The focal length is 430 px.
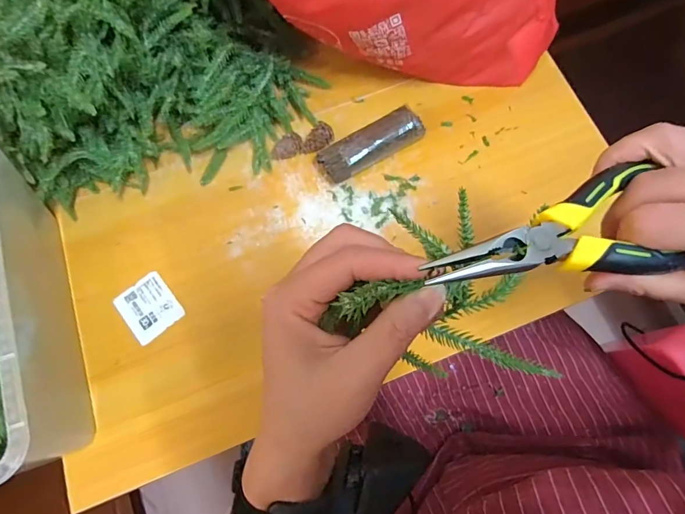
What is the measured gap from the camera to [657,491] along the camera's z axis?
0.720 feet

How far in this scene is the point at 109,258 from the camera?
1.518 ft

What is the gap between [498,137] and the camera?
449 mm

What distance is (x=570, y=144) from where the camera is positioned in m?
0.433

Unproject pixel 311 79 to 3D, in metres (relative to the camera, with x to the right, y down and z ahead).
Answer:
(-0.032, -0.199, 0.500)

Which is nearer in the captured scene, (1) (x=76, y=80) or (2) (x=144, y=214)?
(1) (x=76, y=80)

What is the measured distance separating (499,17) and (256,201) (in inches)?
12.05

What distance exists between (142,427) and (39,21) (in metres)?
0.378

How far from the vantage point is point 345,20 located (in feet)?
1.267

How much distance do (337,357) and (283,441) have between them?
0.164 ft

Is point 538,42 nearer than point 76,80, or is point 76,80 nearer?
point 76,80

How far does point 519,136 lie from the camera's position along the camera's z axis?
445 mm

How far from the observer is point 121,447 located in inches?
15.37

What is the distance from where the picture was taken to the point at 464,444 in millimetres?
406

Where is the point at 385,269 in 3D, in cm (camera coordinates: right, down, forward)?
(1.9, 0.6, 18.1)

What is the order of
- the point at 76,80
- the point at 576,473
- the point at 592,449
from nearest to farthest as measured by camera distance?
the point at 576,473
the point at 592,449
the point at 76,80

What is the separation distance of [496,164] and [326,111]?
0.641ft

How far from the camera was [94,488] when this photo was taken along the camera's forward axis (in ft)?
1.240

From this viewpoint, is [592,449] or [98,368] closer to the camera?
[592,449]

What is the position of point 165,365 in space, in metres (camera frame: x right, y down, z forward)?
(-0.163, 0.104, 0.417)

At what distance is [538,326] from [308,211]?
0.275 meters

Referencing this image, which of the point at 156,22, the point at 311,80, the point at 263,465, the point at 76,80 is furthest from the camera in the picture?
the point at 311,80

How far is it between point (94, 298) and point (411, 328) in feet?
1.246
